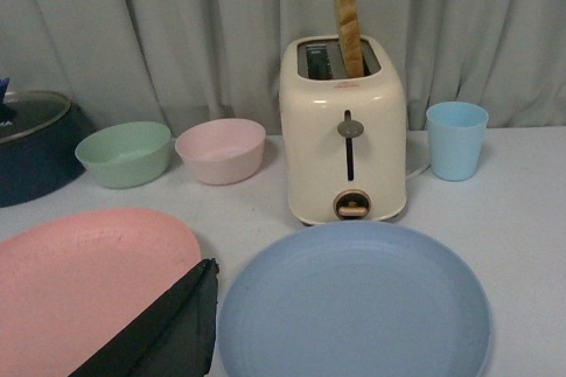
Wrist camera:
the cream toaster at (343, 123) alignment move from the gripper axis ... left by 1.5cm, down by 11.7cm
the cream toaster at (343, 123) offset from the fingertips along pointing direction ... 31.0cm
